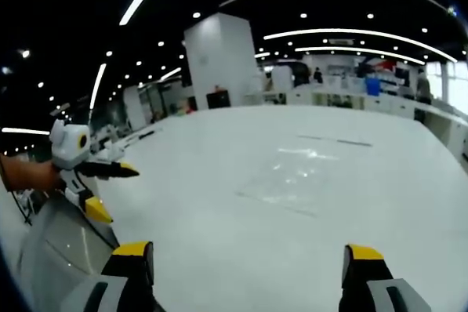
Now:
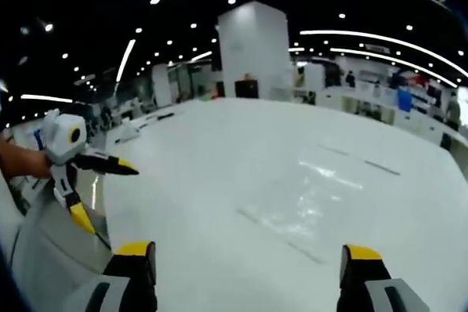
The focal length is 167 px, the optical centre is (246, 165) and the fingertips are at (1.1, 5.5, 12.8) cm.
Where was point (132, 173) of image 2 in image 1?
[134, 174]
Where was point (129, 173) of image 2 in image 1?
[131, 175]
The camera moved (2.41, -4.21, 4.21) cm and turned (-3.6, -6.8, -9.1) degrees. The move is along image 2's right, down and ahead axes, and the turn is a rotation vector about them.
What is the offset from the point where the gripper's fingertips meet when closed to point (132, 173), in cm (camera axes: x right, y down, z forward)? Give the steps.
In image 1: (134, 174)
Lens distortion: noticeable, but triangulation still works here
Corrected for the turn = (134, 174) rotated by (3.6, 6.8, 9.1) degrees = (161, 148)
Disparity in x = 161 − 132 = 29 px
Pixels from centre = 161 − 246 = -85 px
Depth = (focal length × move right − pixels from centre × move ahead) ÷ disparity = (167 × 2.41 − (-85) × 4.21) ÷ 29 = (402.47 − (-357.85)) ÷ 29 = 760.32 ÷ 29 = 26.2 cm
Right of the camera ≈ -21.6 cm
Down from the camera ≈ 1.6 cm
From the fingertips = (right, down, depth) − fingertips = (-21.6, 1.6, 26.2) − (1.1, 5.5, 12.8) = (-22.7, -3.9, 13.4) cm
Would closing now pinch that exact spot? no
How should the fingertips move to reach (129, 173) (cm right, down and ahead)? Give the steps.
In image 1: (131, 175)
Lens distortion: noticeable, but triangulation still works here
Corrected for the turn = (131, 175) rotated by (3.6, 6.8, 9.1) degrees = (159, 149)
Disparity in x = 159 − 129 = 30 px
Pixels from centre = 159 − 246 = -87 px
Depth = (focal length × move right − pixels from centre × move ahead) ÷ disparity = (167 × 2.41 − (-87) × 4.21) ÷ 30 = (402.47 − (-366.27)) ÷ 30 = 768.74 ÷ 30 = 25.6 cm
Right of the camera ≈ -22.0 cm
Down from the camera ≈ 1.6 cm
From the fingertips = (right, down, depth) − fingertips = (-22.0, 1.6, 25.6) − (1.1, 5.5, 12.8) = (-23.1, -3.9, 12.8) cm
Would closing now pinch that exact spot? no
